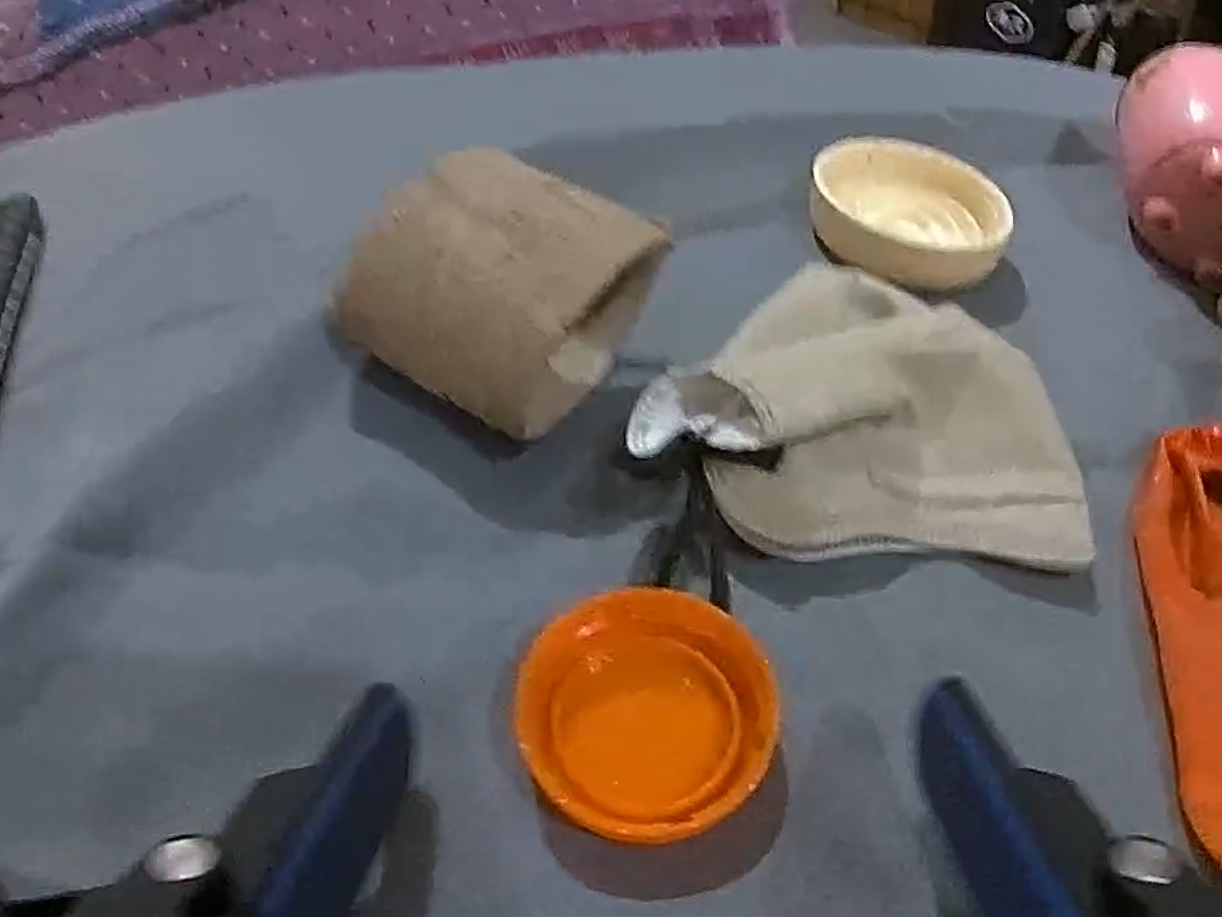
### Which half of the picture would contain the part of the beige cloth at 903,437, left or right, after a flip that keeps the left and right edges where they are?
right

### Does hugging the right side of the frame give more or less clearance from the beige cloth at 903,437 than hugging the left side?
less

### With image rows numbered from the top starting at zero, is the row number of the cardboard roll smaller than that of the orange plastic lid?
yes

